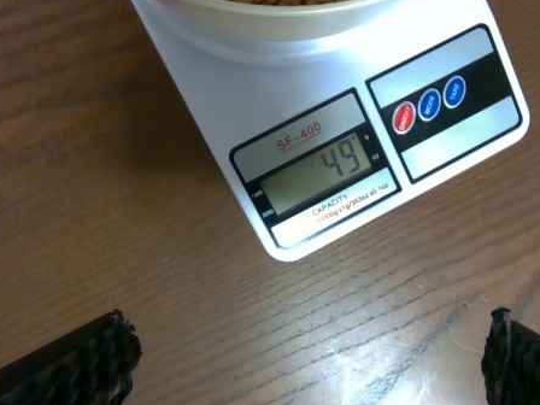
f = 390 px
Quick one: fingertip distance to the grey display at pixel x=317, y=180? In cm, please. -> Estimated at 10.4cm.
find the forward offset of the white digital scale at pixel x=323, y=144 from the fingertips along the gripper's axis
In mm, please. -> 109mm along the approach axis.
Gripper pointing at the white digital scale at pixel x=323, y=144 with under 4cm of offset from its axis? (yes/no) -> Yes
